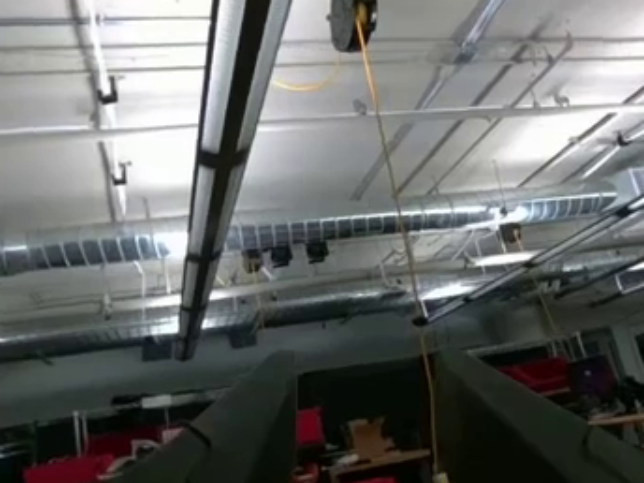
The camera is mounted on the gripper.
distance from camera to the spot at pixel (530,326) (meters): 5.70
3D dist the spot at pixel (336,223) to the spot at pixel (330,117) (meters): 1.17
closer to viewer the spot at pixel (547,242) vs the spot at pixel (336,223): spot at pixel (336,223)
